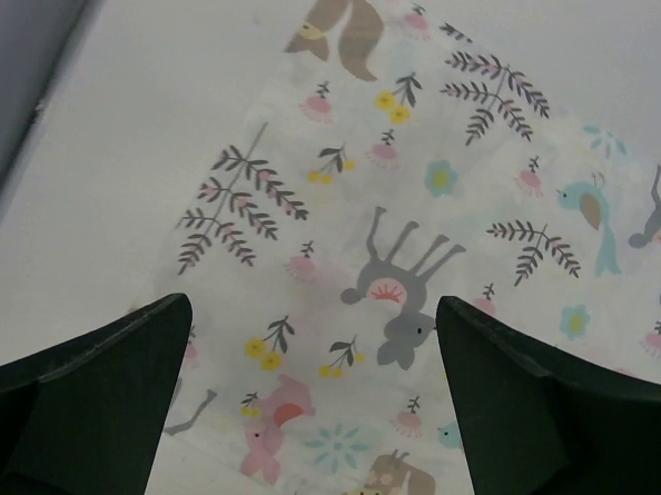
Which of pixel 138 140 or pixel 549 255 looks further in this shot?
pixel 549 255

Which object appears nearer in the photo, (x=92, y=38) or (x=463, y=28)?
(x=92, y=38)

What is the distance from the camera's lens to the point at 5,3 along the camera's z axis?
0.902 ft

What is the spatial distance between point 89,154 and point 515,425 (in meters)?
0.305

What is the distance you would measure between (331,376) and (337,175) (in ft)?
0.462

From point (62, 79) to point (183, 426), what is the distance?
252 mm

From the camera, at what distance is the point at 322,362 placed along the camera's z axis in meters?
0.300

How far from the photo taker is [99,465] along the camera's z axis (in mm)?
91

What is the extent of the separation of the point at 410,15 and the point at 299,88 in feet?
0.328

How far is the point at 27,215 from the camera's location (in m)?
0.289

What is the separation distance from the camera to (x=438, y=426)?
1.005ft

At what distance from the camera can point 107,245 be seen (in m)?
0.292

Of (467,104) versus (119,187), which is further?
(467,104)

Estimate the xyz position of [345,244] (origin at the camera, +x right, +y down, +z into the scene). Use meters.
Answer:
(0.011, -0.002, 0.307)

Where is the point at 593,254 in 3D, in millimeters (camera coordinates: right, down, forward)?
(199, 5, 327)

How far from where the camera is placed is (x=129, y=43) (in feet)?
0.981

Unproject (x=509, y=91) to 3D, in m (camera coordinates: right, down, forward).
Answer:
(0.134, -0.117, 0.325)

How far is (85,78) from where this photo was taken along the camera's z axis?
0.969 feet

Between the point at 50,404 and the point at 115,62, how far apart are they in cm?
28.8

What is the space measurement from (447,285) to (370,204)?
81 millimetres

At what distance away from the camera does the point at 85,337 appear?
0.102 meters
